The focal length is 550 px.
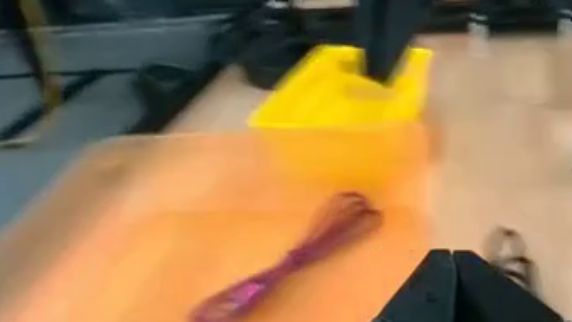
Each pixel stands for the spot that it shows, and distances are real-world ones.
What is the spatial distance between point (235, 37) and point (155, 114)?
0.194m

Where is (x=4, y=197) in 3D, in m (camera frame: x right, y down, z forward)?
(-1.097, 0.149, 2.389)

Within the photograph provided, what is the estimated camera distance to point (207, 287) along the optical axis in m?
0.368

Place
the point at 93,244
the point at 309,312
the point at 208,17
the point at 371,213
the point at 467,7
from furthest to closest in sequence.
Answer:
the point at 208,17, the point at 467,7, the point at 93,244, the point at 371,213, the point at 309,312

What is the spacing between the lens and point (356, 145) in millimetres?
394

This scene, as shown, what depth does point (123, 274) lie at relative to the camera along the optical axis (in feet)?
1.311

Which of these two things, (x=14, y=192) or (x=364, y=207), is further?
(x=14, y=192)

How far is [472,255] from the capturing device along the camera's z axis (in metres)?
0.097

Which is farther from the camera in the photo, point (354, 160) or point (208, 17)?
point (208, 17)

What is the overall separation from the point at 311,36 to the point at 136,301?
375 mm

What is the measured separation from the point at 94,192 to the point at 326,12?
1.510 ft

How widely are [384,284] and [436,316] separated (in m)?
0.271

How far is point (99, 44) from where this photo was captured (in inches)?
149.56

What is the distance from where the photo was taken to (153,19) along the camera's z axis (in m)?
3.812

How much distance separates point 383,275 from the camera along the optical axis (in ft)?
1.115

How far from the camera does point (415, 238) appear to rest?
0.363m

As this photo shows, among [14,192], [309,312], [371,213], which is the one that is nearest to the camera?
[309,312]

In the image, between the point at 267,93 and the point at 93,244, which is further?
the point at 267,93

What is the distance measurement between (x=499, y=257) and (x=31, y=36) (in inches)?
119.24

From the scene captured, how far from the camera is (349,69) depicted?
53.8 cm

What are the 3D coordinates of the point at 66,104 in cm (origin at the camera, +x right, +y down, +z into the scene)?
(-112.8, -29.0, 312.6)

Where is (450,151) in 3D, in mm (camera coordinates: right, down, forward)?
(140, -8, 446)

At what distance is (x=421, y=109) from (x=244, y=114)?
187 millimetres
